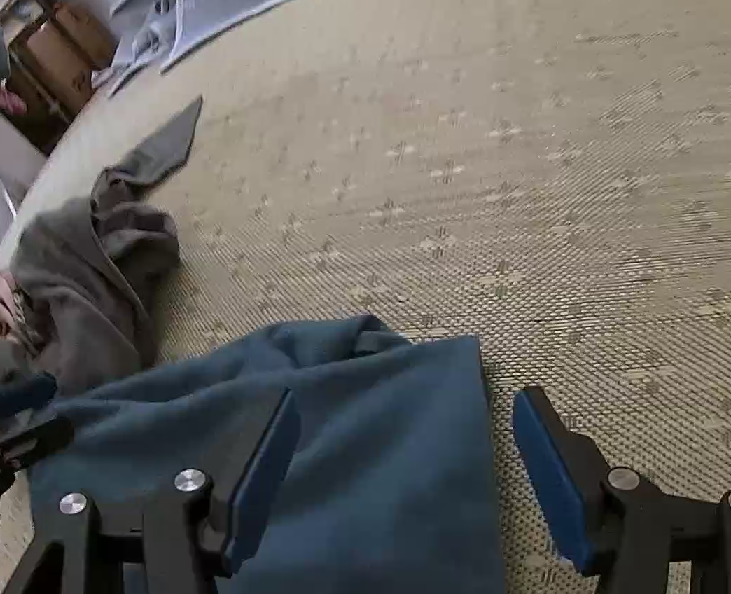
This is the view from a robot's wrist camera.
the spot at (636, 511) depth (from camera): 62 millimeters
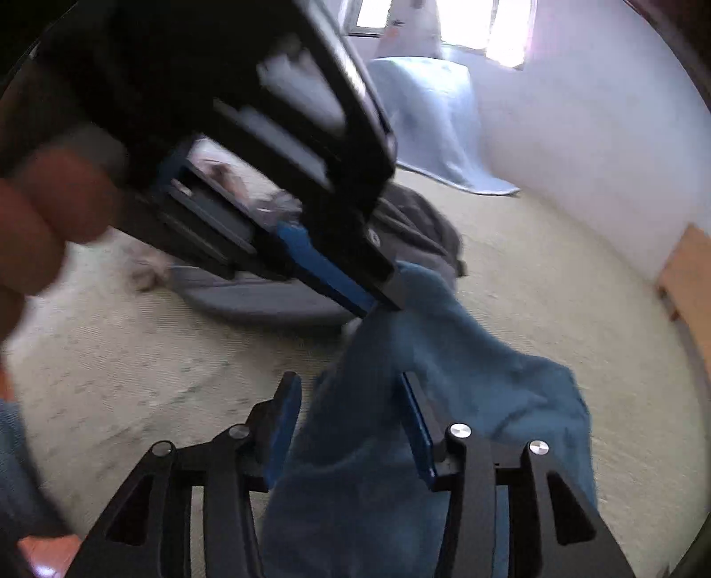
the spot at (238, 291) depth (from camera): 223 millimeters
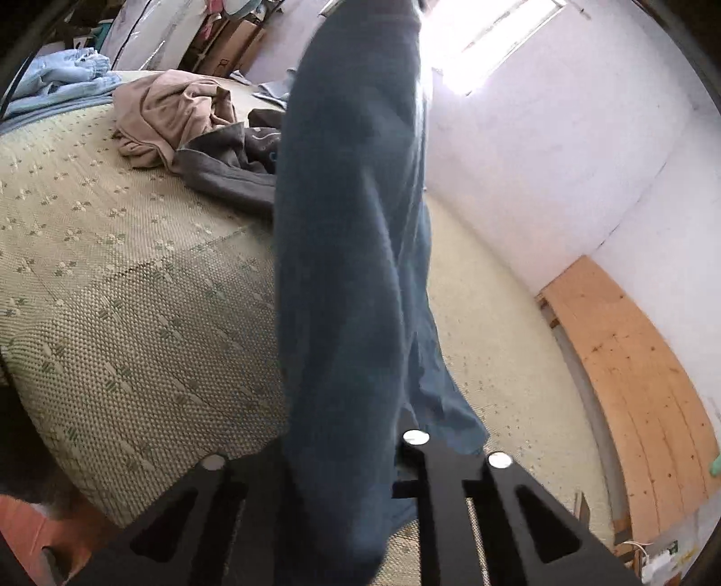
the spot at (180, 154) depth (from camera): 216 millimeters
